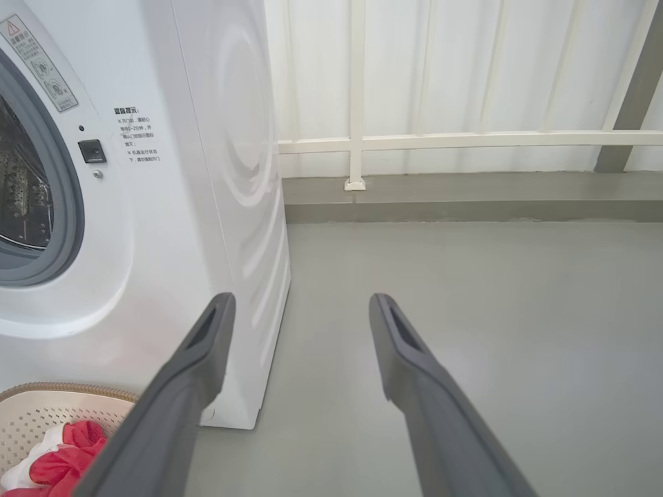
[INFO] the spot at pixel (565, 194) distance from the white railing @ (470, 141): 1.2 ft
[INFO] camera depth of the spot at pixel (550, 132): 4.3 ft
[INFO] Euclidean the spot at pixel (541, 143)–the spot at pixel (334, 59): 2.6 ft
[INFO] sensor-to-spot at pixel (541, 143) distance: 4.3 ft
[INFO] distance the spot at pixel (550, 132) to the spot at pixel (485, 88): 0.9 ft
